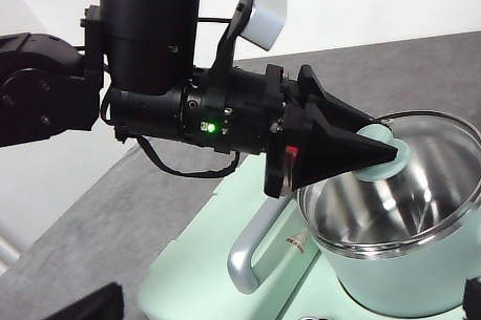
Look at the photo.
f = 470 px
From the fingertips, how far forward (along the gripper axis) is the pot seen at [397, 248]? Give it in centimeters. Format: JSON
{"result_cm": 19.3}
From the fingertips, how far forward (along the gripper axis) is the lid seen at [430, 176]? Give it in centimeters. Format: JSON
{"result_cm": 24.1}
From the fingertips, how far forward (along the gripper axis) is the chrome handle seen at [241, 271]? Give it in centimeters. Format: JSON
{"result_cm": 26.3}
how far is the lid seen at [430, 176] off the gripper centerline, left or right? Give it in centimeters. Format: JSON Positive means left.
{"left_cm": -10.6}
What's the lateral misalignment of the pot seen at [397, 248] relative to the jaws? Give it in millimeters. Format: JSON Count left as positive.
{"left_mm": -74}
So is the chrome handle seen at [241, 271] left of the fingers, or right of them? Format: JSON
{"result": "left"}
